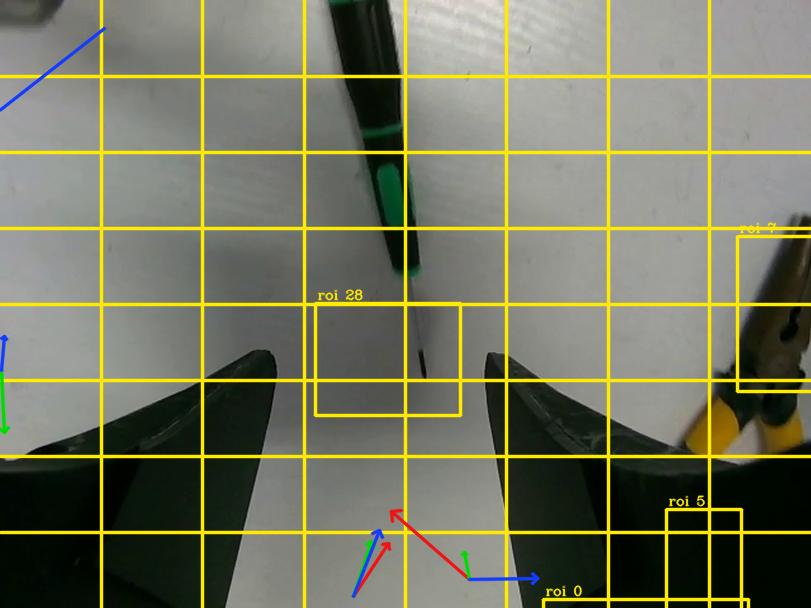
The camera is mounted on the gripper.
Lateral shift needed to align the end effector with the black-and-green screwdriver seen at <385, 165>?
Approximately 2 mm right.
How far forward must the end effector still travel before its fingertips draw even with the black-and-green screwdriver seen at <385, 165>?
The black-and-green screwdriver seen at <385, 165> is 47 mm ahead.
